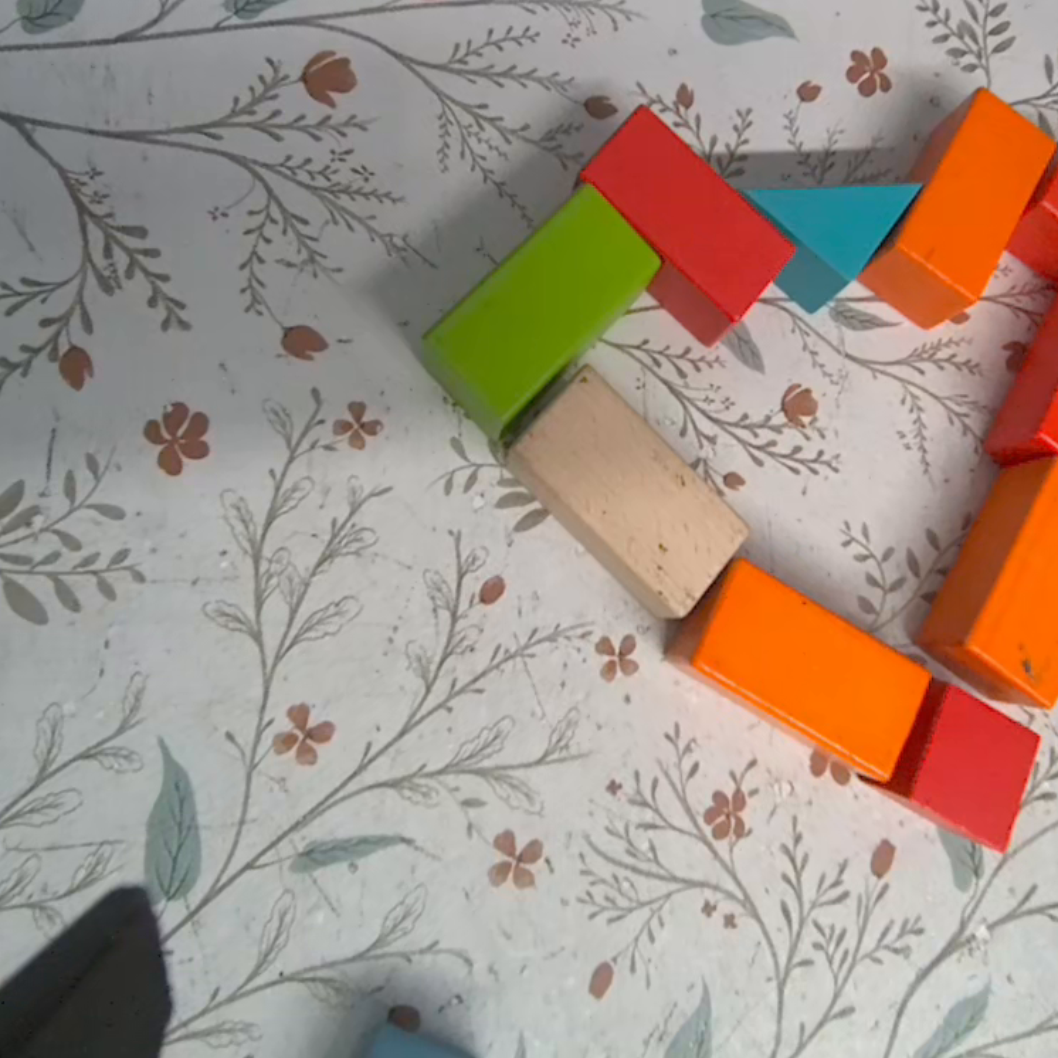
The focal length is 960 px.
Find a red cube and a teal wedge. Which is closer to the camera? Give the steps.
Red cube: at (972, 767), depth ≈ 24.5 cm
Teal wedge: at (827, 236), depth ≈ 27.1 cm
Comparison: 24.5 < 27.1
Closer: red cube
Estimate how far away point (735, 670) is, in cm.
23.9
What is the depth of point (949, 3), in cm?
32.6
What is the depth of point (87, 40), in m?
0.266
